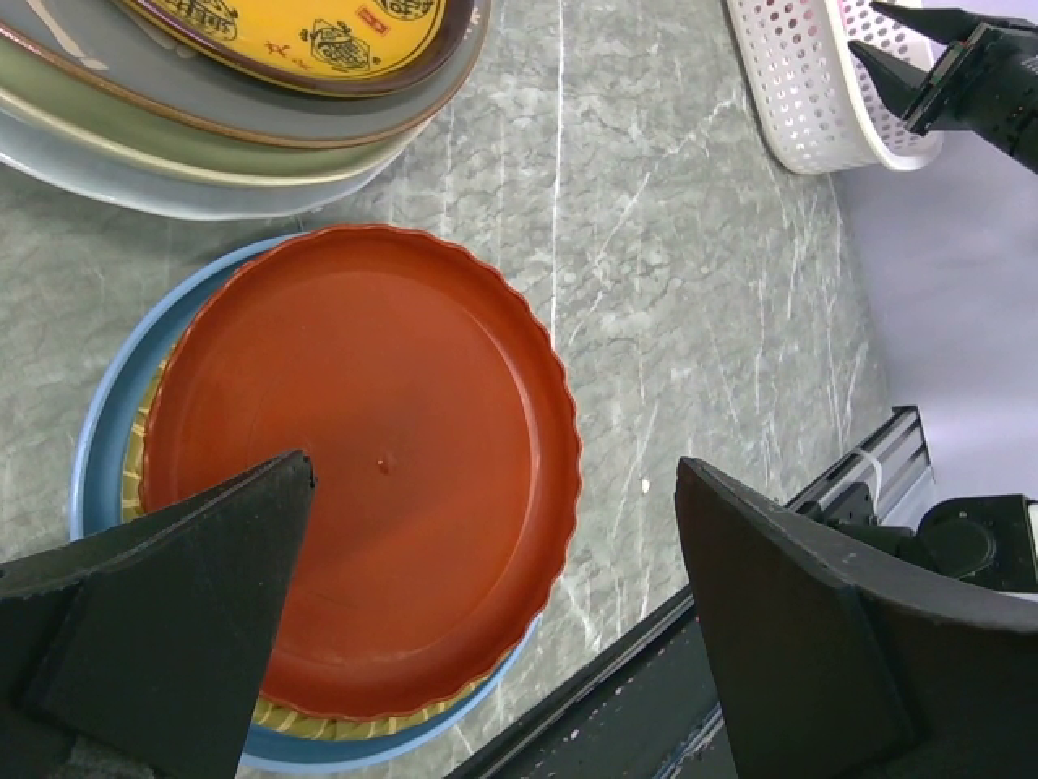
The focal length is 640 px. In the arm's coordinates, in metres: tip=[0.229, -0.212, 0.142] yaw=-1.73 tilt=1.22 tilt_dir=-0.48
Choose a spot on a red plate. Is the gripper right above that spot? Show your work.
Red plate: at (377, 349)
Spot straight below the gripper: (281, 490)
Error right in the image ≈ 0.019 m
Error up in the image ≈ 0.053 m
Image right, in the arm's axes = (cos(yaw), sin(yaw)) = (cos(-1.73), sin(-1.73)) = (-0.159, -0.987)
Image up, in the arm's axes = (-sin(yaw), cos(yaw)) = (0.987, -0.159)
Move = error right × image right + error up × image up = 0.019 × (-0.159, -0.987) + 0.053 × (0.987, -0.159) = (0.049, -0.027) m
Target = tip + move = (0.229, -0.212) + (0.049, -0.027) = (0.278, -0.239) m
Length of the move = √(0.049² + (-0.027)²) = 0.056 m
Lined up (within 0.02 m)? 0.056 ≥ 0.02, so no
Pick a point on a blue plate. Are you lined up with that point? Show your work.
Blue plate: at (94, 495)
Spot straight below the gripper: (281, 490)
Error right in the image ≈ -0.065 m
Error up in the image ≈ -0.006 m
Image right, in the arm's axes = (cos(yaw), sin(yaw)) = (cos(-1.73), sin(-1.73)) = (-0.159, -0.987)
Image up, in the arm's axes = (-sin(yaw), cos(yaw)) = (0.987, -0.159)
Move = error right × image right + error up × image up = -0.065 × (-0.159, -0.987) + (-0.006) × (0.987, -0.159) = (0.004, 0.065) m
Target = tip + move = (0.229, -0.212) + (0.004, 0.065) = (0.233, -0.147) m
Length of the move = √(0.004² + 0.065²) = 0.065 m
Lined up (within 0.02 m)? 0.065 ≥ 0.02, so no
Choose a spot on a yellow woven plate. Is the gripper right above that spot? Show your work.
Yellow woven plate: at (279, 718)
Spot straight below the gripper: (281, 490)
Error right in the image ≈ -0.007 m
Error up in the image ≈ -0.074 m
Image right, in the arm's axes = (cos(yaw), sin(yaw)) = (cos(-1.73), sin(-1.73)) = (-0.159, -0.987)
Image up, in the arm's axes = (-sin(yaw), cos(yaw)) = (0.987, -0.159)
Move = error right × image right + error up × image up = -0.007 × (-0.159, -0.987) + (-0.074) × (0.987, -0.159) = (-0.072, 0.019) m
Target = tip + move = (0.229, -0.212) + (-0.072, 0.019) = (0.157, -0.193) m
Length of the move = √((-0.072)² + 0.019²) = 0.074 m
Lined up (within 0.02 m)? 0.074 ≥ 0.02, so no
